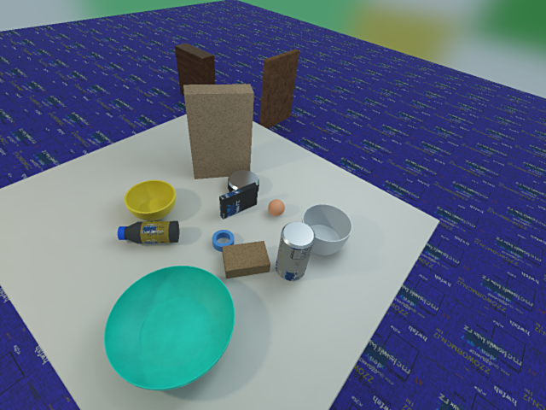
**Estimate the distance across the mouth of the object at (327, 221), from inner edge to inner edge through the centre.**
Approx. 10.9 centimetres.

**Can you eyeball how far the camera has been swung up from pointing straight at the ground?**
Approx. 45°.

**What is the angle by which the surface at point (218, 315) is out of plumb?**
Approx. 61°.

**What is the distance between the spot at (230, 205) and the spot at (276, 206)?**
Approx. 11.2 centimetres.

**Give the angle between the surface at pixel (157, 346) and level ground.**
Approx. 0°.

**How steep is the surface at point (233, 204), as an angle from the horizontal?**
Approx. 90°.

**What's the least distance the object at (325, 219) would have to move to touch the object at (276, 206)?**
Approx. 6.0 centimetres.

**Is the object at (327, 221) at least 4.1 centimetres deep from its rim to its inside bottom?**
Yes.

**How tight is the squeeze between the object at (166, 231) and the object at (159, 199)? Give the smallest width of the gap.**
Approx. 1.1 centimetres.

